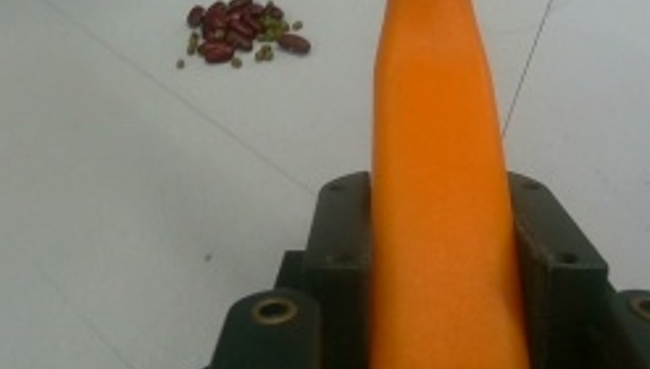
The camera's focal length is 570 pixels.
ok so point <175, 346> and point <622, 301>, which one is further away from the camera in this shot
1. point <622, 301>
2. point <175, 346>
2
ok so point <225, 296> and point <14, 164>, which one is further away from the camera in this shot
1. point <225, 296>
2. point <14, 164>
2
ok so point <275, 88> and point <90, 280>, which one is further away from the camera in this shot
1. point <90, 280>
2. point <275, 88>
2
Tell me how far into the scene point <98, 35> sits, measured from the camera.
1. 0.305 m
2. 0.946 m
3. 0.173 m
4. 0.537 m
1
I want to know how far point <275, 88> is from point <14, 164>.
1. 0.182 m
2. 0.116 m
3. 0.287 m
4. 0.452 m
2
